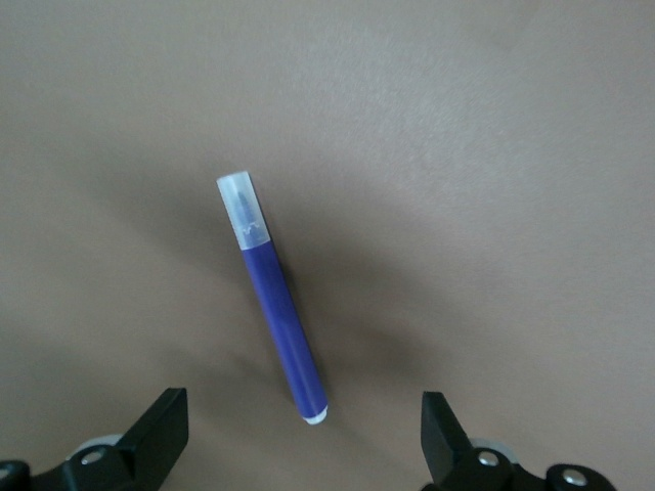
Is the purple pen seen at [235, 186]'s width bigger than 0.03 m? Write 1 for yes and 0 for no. 0
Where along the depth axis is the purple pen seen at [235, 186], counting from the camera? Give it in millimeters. 189 mm
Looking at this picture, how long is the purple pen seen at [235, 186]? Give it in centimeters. 13.3 cm
